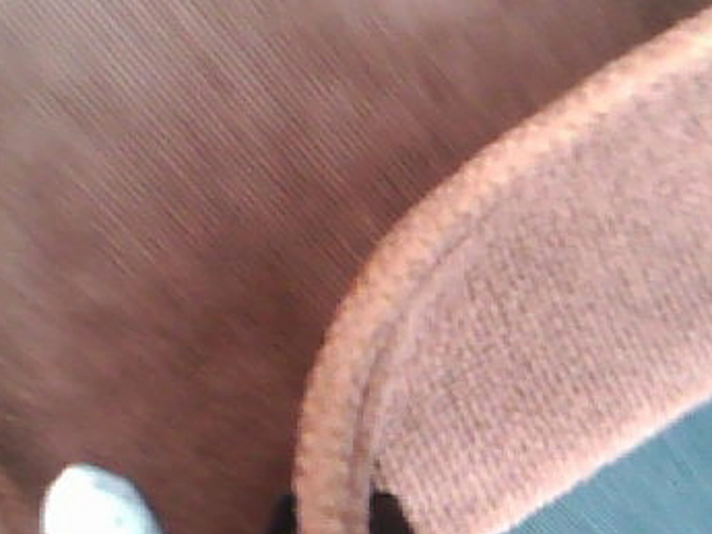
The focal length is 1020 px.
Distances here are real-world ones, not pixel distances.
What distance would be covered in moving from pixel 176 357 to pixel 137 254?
0.073 ft

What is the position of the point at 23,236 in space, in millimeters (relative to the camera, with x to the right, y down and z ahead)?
(-61, -6, 188)

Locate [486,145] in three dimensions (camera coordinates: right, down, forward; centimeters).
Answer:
(2.5, -2.4, 20.0)

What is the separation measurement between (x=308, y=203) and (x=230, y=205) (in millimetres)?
15

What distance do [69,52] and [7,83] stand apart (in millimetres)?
12

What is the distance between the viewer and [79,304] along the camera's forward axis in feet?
0.633

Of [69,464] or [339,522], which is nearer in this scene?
[339,522]

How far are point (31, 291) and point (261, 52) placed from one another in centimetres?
6.2

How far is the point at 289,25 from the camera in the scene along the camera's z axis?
0.613 feet

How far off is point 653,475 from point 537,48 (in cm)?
10.3

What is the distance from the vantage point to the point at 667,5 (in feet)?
0.662

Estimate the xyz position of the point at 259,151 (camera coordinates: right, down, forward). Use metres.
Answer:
(-0.018, -0.022, 0.192)

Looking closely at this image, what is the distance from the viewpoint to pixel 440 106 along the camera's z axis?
0.645 ft

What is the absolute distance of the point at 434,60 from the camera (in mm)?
194

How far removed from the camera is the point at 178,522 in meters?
0.209

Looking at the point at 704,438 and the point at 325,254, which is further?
the point at 704,438

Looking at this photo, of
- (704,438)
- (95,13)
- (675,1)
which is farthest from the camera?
(704,438)

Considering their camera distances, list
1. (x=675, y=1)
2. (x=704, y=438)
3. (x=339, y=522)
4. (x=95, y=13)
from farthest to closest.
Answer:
(x=704, y=438), (x=675, y=1), (x=95, y=13), (x=339, y=522)

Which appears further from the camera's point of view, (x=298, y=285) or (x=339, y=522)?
(x=298, y=285)

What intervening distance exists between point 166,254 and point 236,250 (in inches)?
0.53

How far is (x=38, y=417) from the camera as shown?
197mm

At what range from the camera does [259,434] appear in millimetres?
207

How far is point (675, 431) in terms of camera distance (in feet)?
0.769
